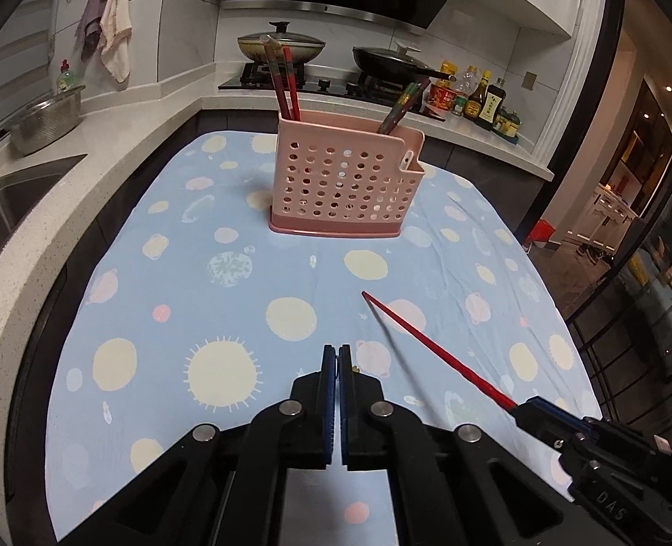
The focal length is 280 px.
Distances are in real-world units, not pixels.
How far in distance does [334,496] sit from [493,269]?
1.246 feet

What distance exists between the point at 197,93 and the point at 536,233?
166.2cm

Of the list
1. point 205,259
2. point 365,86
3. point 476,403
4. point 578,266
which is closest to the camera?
point 476,403

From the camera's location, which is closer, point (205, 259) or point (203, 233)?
point (205, 259)

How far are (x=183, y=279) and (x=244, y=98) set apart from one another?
23.94 inches

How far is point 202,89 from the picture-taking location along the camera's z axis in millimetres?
660

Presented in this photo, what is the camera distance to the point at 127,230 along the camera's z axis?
0.288 metres

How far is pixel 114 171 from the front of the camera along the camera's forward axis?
0.302m

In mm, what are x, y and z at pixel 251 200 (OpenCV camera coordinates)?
(-120, -103, 377)

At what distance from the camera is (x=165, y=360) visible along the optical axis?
205 mm

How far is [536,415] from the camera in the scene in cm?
11.9

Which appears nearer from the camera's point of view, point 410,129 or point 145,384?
point 145,384

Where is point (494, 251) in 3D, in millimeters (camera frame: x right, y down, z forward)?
(270, -38, 425)

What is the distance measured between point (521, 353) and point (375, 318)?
0.654 ft

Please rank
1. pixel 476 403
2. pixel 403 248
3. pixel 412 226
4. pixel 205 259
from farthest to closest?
pixel 412 226, pixel 403 248, pixel 205 259, pixel 476 403

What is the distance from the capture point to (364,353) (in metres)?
0.255

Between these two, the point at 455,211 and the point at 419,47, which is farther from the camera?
the point at 419,47

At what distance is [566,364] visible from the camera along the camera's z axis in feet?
0.945

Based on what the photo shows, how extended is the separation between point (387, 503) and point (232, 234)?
0.325 metres

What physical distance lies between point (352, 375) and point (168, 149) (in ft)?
2.002

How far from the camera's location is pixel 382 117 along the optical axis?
0.712 m

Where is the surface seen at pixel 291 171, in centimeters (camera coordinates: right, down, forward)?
(-4.9, -11.1, 29.2)

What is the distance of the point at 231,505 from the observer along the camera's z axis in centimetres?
4.1
